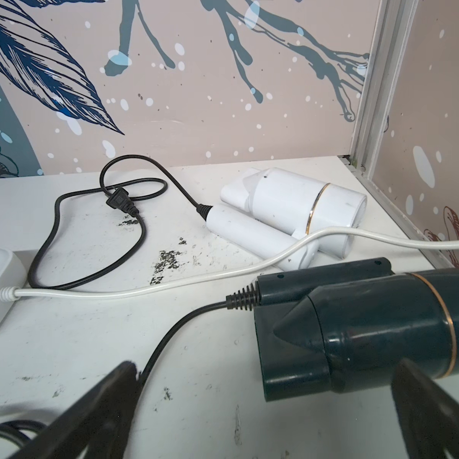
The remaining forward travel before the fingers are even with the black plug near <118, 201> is 24.8 centimeters.
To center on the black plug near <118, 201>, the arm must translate left.
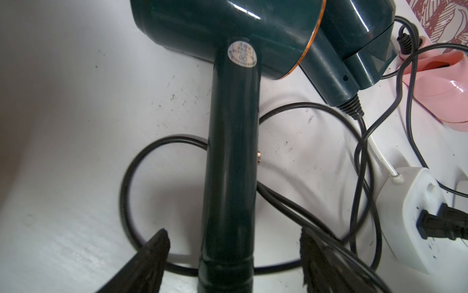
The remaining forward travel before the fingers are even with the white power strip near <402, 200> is 7.5 centimeters.
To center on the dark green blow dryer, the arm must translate right.
